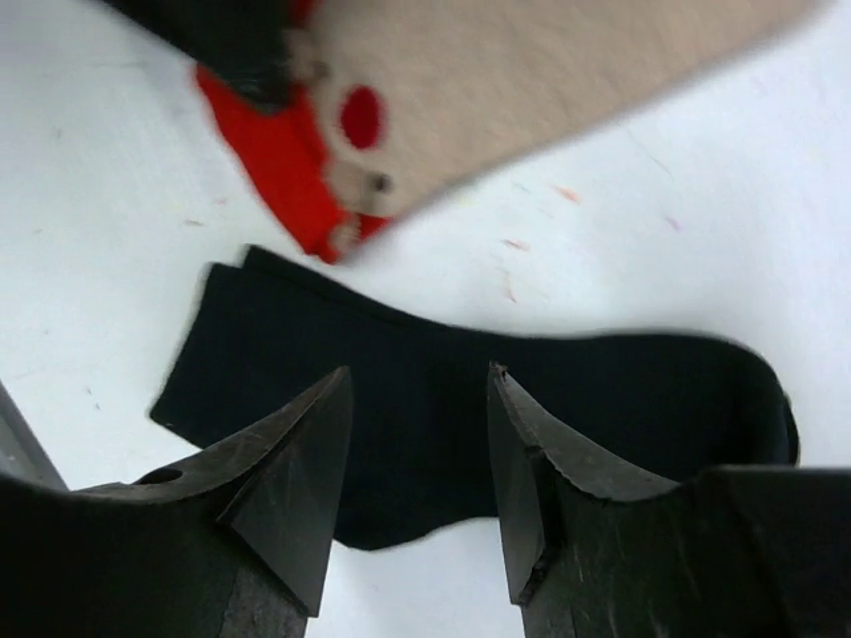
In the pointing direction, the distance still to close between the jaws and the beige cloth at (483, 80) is 3.8 in.
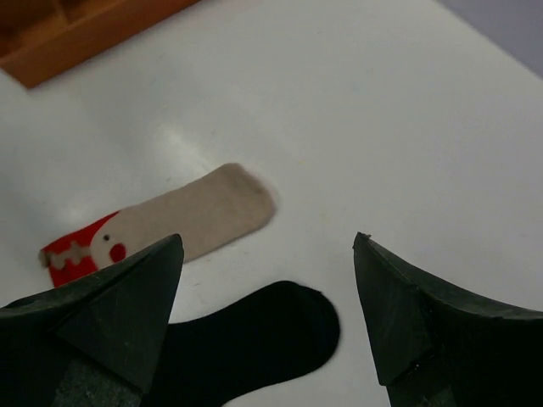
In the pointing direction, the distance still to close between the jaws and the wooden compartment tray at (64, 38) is 12.0 in.
